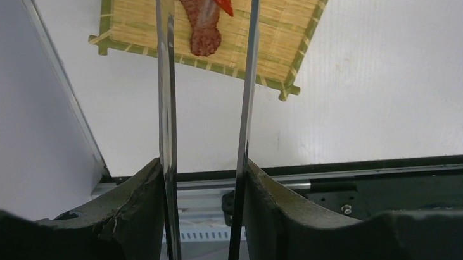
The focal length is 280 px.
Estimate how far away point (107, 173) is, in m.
0.48
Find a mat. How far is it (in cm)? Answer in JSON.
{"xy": [125, 14], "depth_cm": 27.1}
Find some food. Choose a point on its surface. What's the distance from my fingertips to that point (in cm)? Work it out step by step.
Where the fingertips would meet: pixel (203, 164), depth ~ 14.9 cm
Food: pixel (203, 23), depth ~ 26.8 cm
Forward = object depth - fingertip depth = 26.8 - 14.9 = 11.9 cm
Right of the fingertips ~ -0.1 cm
Down from the fingertips ~ -12.3 cm
Total distance = sqrt(forward**2 + right**2 + down**2) = sqrt(11.9**2 + (-0.1)**2 + (-12.3)**2) = 17.1 cm
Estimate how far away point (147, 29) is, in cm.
28.0
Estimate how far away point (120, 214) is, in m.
0.07
